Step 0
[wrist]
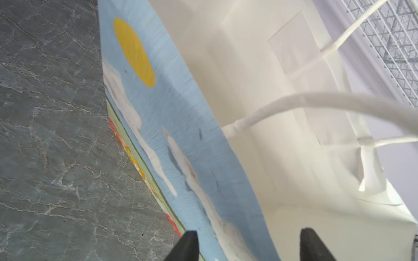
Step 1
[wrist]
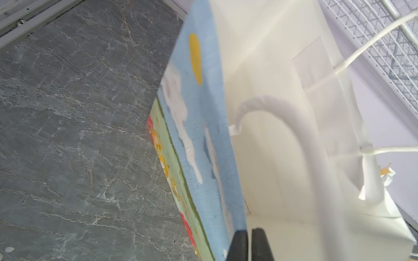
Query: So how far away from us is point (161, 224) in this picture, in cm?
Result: 33 cm
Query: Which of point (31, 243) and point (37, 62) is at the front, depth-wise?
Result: Point (31, 243)
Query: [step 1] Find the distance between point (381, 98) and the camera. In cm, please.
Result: 34 cm
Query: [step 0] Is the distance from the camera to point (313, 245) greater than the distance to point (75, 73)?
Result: Nope
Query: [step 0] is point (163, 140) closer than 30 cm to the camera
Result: Yep
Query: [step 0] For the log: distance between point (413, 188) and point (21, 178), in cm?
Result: 77 cm
